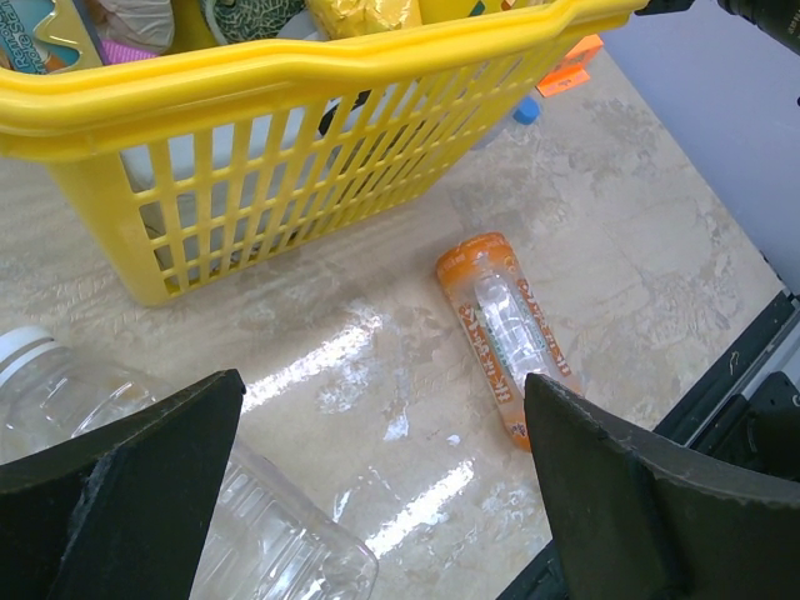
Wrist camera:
From the hand's current position, the yellow basket at (198, 161) is to the left.
Counting only the direction the gripper points, the yellow basket at (198, 161) is ahead of the jaw tips by 8.4 cm.
